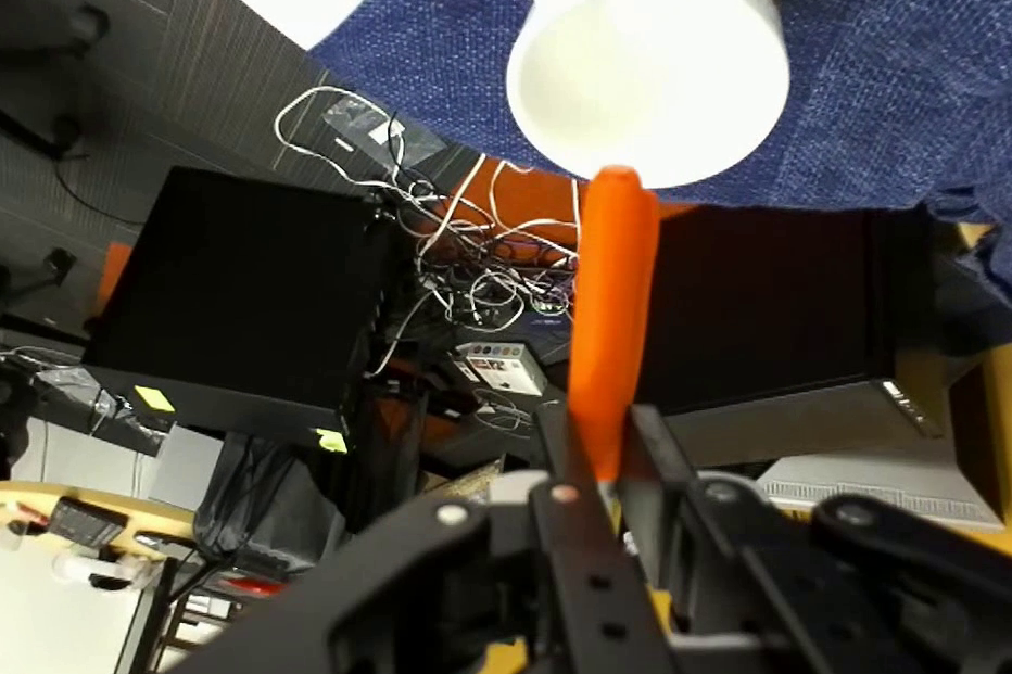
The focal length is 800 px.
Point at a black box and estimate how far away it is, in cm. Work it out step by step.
Position in the image: (239, 293)
Endpoints: (196, 425), (309, 189)
Size in the image = sqrt((309 - 196)^2 + (425 - 189)^2) = 262 px
Actual size ≈ 56.5 cm
Depth = focal length * actual size / size in the image = 800 * 56.5 / 262 = 172.5 cm
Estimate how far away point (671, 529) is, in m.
0.135
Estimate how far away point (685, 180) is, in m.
0.300
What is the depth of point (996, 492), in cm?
147.3
